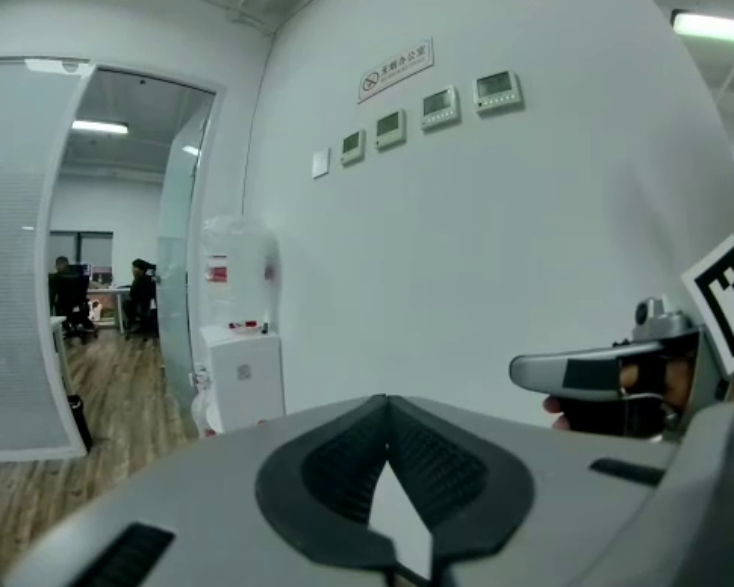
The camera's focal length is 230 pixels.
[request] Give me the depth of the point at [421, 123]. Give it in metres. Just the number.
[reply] 0.417
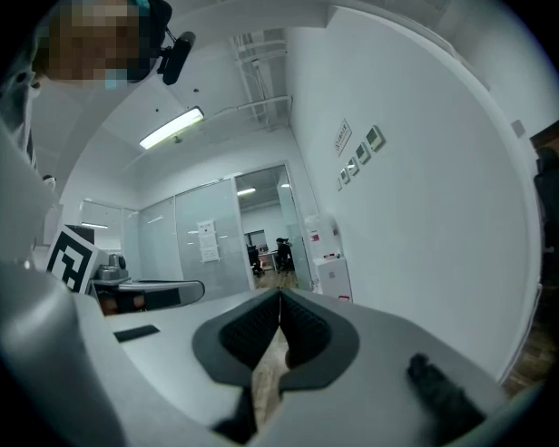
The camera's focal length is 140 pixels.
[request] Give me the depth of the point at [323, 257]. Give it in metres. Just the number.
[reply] 1.294
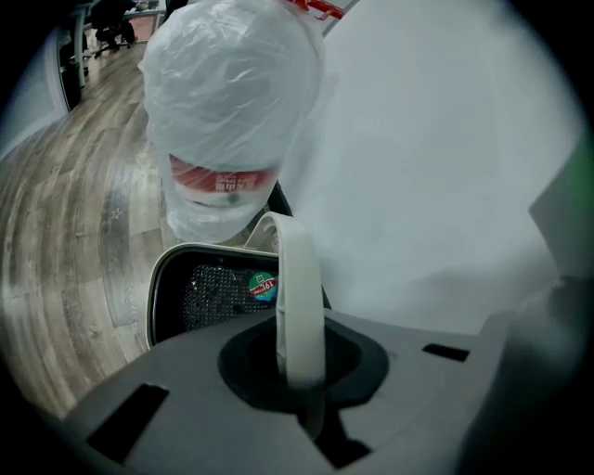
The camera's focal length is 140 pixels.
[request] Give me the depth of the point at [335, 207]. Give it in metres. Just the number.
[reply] 0.289
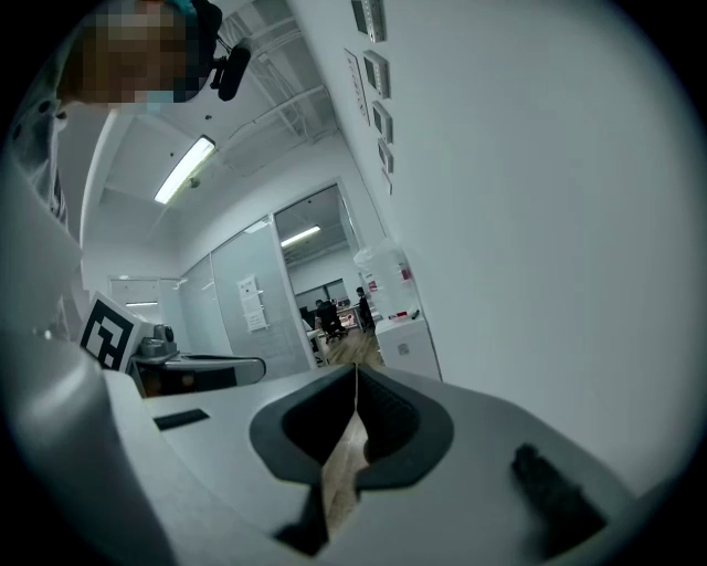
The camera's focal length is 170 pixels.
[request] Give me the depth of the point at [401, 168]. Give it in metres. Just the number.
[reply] 0.384
